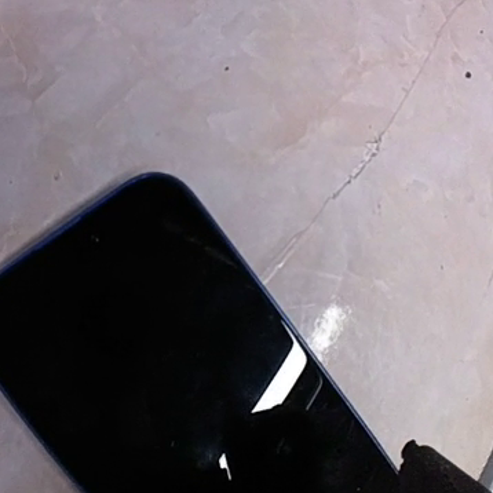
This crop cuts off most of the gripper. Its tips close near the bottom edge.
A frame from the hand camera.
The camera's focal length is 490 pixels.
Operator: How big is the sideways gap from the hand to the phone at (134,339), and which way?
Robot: 0.016 meters to the left
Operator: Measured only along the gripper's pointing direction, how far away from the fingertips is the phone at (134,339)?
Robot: 0.040 meters
